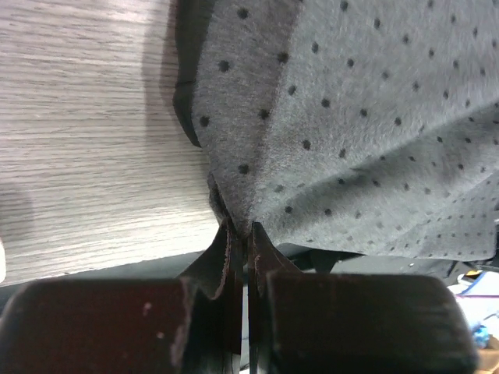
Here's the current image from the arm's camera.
Input: What forward distance along the tool axis separates the fingertips from the cloth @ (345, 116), in cm? Roughly is fine.
Output: 5
Input: Is the gripper to the left of the cloth in the image?
Output: Yes.
